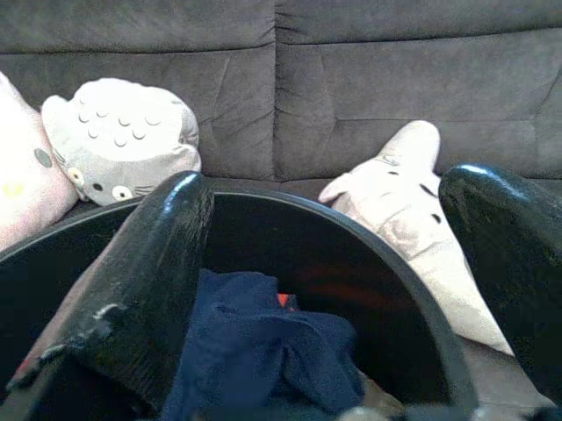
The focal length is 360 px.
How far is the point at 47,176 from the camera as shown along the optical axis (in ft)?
2.27

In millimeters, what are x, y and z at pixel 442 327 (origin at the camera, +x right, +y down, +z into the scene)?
(70, 53, 154)

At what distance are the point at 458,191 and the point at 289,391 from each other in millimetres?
173

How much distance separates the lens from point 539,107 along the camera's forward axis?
74.2 cm

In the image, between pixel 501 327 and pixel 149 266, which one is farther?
pixel 501 327

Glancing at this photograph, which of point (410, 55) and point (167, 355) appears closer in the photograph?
point (167, 355)

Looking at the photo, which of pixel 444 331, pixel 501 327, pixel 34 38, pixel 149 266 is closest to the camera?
pixel 149 266

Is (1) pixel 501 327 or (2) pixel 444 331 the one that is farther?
(2) pixel 444 331

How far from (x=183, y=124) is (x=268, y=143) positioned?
23.1cm

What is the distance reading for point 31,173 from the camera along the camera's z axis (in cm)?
66.7

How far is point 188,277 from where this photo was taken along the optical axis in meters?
0.08

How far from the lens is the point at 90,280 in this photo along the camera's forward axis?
0.194ft

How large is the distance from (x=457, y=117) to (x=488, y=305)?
2.555 feet

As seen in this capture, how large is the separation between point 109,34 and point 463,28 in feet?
2.65

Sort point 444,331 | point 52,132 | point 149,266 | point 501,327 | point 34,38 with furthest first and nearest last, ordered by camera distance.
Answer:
point 34,38 > point 52,132 > point 444,331 > point 501,327 > point 149,266

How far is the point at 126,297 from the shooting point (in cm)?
5.7

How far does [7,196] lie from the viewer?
2.041 feet

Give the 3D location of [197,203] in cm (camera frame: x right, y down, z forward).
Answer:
(-2.1, -0.1, 8.7)

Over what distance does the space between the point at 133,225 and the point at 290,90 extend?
2.657 feet

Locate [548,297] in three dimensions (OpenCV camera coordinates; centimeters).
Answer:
(5.0, 1.7, 6.7)

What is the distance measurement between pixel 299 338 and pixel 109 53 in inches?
35.98

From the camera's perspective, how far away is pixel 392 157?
67.8 centimetres

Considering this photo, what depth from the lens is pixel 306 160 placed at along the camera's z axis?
33.20 inches
